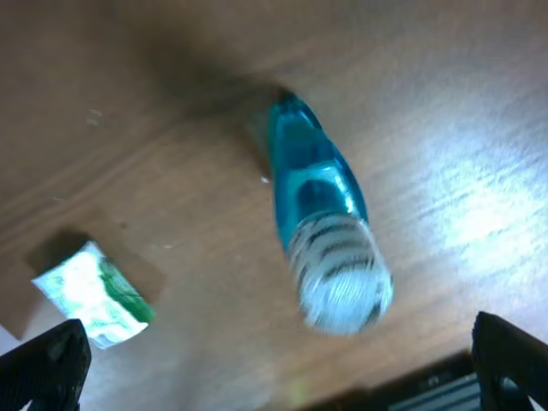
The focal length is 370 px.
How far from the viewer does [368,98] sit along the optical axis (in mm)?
263

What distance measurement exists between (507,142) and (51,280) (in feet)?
1.20

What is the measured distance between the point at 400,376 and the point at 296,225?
0.31 meters

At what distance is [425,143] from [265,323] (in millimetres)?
209

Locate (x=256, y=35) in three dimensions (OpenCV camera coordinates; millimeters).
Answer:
(-12, -113, 244)

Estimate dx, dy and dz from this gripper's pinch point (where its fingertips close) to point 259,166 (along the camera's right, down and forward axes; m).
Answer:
(-0.009, -0.064, 0.187)

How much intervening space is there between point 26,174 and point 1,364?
0.26m

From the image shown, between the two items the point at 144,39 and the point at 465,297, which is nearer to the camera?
the point at 144,39

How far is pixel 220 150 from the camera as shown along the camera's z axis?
10.86 inches

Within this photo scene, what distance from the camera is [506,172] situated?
28.8 centimetres

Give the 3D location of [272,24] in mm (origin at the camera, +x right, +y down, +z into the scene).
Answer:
(-1, -119, 242)

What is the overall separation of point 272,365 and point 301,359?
30mm

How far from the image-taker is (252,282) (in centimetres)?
32.5

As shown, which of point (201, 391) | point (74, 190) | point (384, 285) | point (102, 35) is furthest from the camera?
point (201, 391)

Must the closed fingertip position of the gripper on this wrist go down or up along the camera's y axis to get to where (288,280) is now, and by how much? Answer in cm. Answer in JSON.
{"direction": "down", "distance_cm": 3.1}

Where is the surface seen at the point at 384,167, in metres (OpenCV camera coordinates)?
(0.084, -0.029, 0.284)

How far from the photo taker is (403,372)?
375 millimetres

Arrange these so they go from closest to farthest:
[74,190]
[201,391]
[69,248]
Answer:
[74,190], [69,248], [201,391]

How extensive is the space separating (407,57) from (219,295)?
0.789ft

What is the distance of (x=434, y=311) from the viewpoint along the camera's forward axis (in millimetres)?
343

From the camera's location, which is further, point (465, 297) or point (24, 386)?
point (465, 297)

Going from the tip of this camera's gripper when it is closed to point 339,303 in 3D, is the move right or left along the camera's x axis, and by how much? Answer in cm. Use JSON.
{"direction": "right", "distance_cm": 2.3}

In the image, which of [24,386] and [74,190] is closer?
[24,386]

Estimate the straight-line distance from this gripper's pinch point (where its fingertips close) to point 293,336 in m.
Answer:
0.27

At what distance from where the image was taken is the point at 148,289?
1.071ft

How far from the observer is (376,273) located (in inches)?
4.68

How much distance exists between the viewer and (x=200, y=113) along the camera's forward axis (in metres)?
0.26
